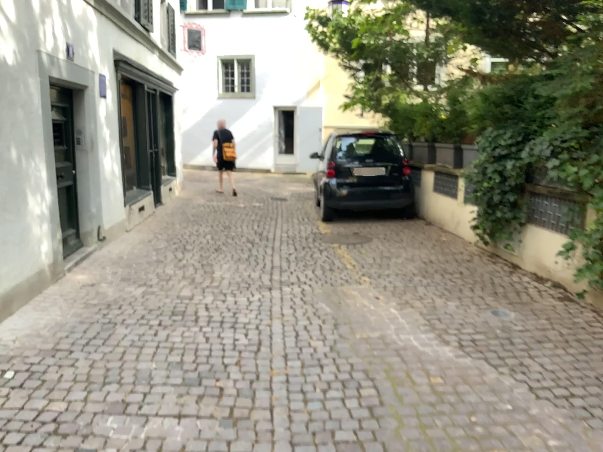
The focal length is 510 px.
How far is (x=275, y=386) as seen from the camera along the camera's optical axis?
2.94 m

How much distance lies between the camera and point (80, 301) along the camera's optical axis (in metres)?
4.24

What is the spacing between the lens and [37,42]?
4.44 metres

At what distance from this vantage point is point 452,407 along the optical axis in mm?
2678

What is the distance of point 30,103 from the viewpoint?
423 cm

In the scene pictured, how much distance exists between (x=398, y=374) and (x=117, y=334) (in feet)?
6.40

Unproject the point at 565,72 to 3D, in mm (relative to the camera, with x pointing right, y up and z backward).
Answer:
(2280, 1300, -4297)

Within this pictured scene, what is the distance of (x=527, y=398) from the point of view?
2.78m

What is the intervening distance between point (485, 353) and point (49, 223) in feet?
12.6

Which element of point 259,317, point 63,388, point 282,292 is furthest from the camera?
point 282,292

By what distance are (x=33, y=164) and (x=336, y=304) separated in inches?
112

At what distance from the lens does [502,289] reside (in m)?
4.70

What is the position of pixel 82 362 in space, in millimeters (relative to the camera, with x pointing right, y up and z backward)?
(-1314, -837, -3111)

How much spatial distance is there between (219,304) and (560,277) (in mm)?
3282

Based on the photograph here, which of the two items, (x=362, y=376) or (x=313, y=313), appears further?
(x=313, y=313)

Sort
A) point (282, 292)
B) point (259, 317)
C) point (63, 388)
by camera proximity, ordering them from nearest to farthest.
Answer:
point (63, 388)
point (259, 317)
point (282, 292)

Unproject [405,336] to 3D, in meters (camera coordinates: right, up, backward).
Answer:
(0.78, -0.79, -3.63)

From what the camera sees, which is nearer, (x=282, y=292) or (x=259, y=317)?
(x=259, y=317)

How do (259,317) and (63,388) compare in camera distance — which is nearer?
(63,388)

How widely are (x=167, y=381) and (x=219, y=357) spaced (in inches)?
16.8

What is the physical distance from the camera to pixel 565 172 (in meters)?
4.21

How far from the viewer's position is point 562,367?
10.3 ft

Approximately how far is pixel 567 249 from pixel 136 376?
3774 millimetres
